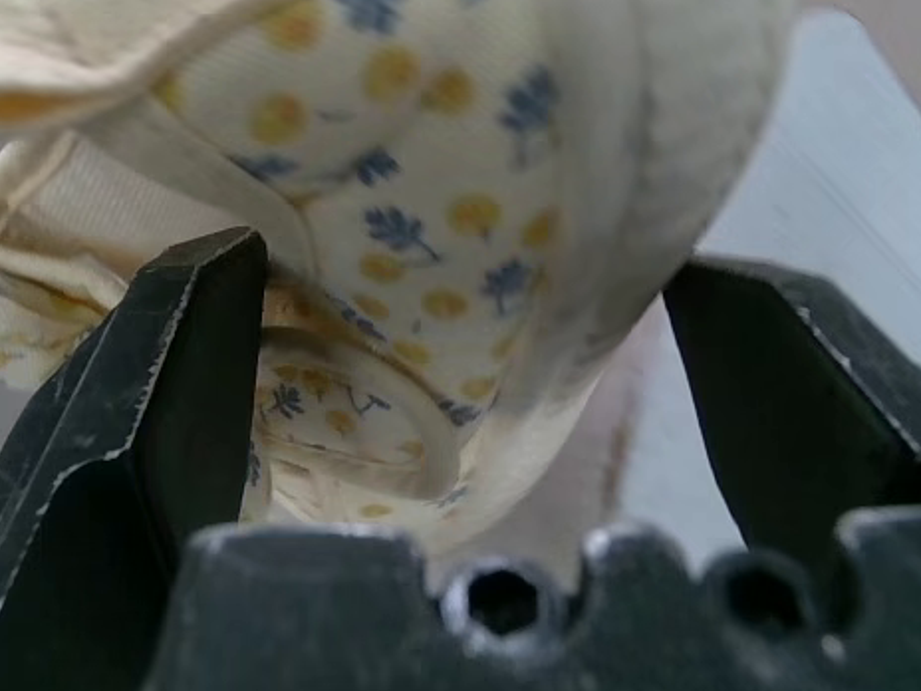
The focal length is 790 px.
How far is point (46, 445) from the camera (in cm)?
6.2
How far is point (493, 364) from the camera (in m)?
0.104
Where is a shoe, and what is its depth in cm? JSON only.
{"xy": [445, 26], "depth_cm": 6.8}
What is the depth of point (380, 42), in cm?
6.8
